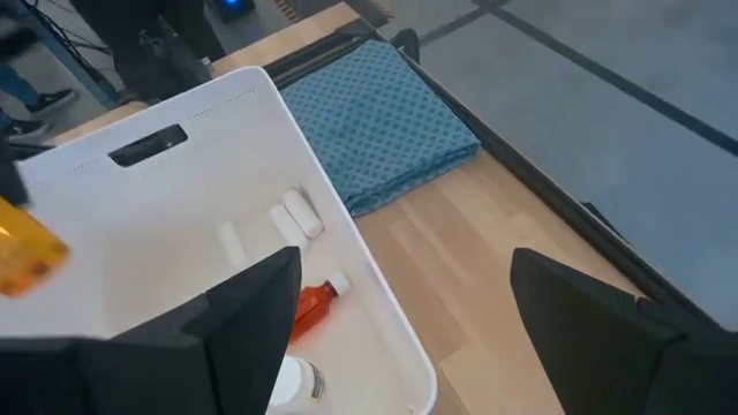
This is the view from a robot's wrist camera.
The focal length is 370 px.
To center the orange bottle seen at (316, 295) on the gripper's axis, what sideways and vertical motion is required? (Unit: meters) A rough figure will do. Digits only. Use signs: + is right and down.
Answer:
(-0.07, 0.20)
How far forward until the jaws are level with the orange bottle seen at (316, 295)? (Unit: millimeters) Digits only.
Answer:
286
